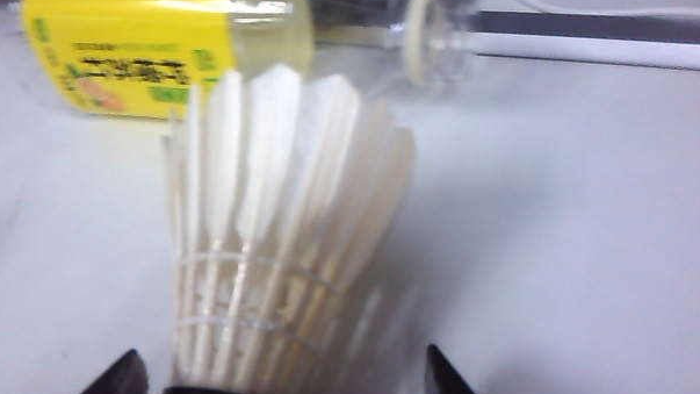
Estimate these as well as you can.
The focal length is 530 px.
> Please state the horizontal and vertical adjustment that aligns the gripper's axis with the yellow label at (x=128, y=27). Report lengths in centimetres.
Left 6.0 cm and up 2.6 cm.
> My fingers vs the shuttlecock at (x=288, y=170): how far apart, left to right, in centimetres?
Left 0.1 cm.
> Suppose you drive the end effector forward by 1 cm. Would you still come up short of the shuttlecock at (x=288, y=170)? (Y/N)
Y.
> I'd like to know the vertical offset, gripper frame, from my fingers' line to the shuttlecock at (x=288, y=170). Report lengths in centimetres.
Up 2.5 cm.
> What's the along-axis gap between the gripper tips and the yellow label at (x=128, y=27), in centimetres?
10.2 cm.
